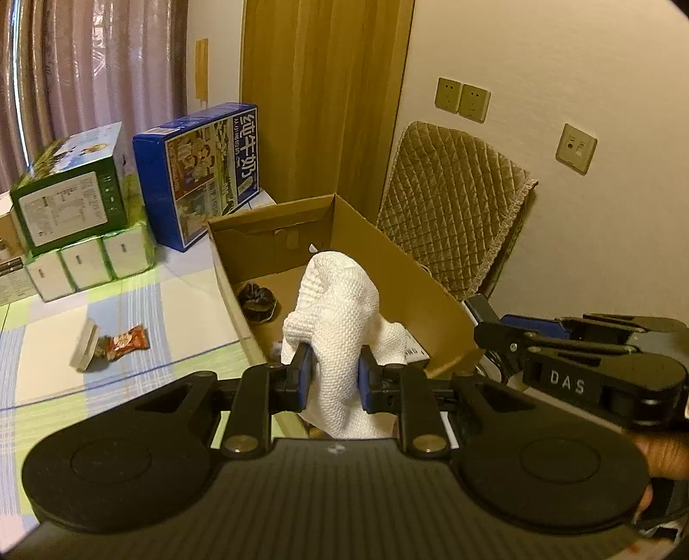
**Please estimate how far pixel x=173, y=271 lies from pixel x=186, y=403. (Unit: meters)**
0.52 m

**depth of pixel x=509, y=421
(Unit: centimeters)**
6 cm

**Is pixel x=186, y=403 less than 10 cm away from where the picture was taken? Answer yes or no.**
yes

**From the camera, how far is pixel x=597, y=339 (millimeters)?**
155 mm

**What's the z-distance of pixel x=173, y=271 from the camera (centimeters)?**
53 cm

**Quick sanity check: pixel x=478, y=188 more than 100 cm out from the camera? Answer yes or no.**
no

